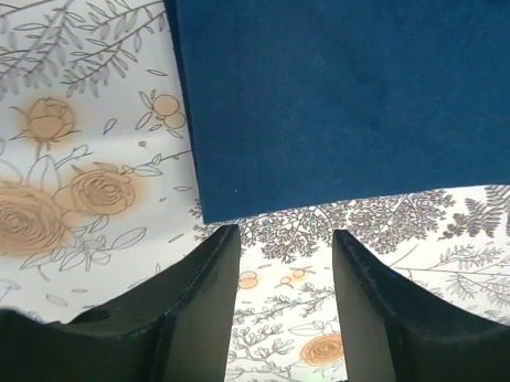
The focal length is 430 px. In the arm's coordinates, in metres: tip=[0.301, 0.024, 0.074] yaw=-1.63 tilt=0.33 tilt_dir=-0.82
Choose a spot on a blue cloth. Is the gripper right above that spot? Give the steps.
Blue cloth: at (364, 56)
Where the gripper would land: (257, 153)
Offset right in the image ≈ 0.046 m
Offset up in the image ≈ 0.041 m
Image right, in the arm's axes = (cos(yaw), sin(yaw)) = (cos(-1.63), sin(-1.63)) = (-0.059, -0.998)
Image up, in the arm's axes = (-sin(yaw), cos(yaw)) = (0.998, -0.059)
Move = offset right · image right + offset up · image up = 0.046 · (-0.059, -0.998) + 0.041 · (0.998, -0.059) = (0.038, -0.048) m
Target = tip + move = (0.301, 0.024) + (0.038, -0.048) = (0.339, -0.024) m
Distance to move = √(0.038² + (-0.048)²) = 0.061 m
Lined up (within 0.02 m)? 0.061 ≥ 0.02, so no
